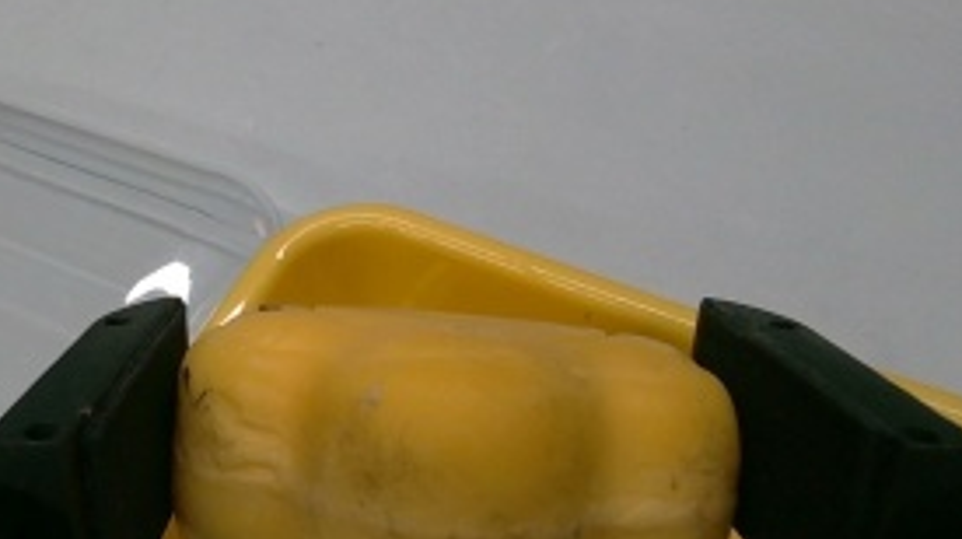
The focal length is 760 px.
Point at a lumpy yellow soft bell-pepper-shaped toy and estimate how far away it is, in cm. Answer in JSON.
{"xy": [453, 474], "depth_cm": 6.6}
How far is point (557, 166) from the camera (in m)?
0.186
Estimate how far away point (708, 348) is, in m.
0.090
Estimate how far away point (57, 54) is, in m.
0.226
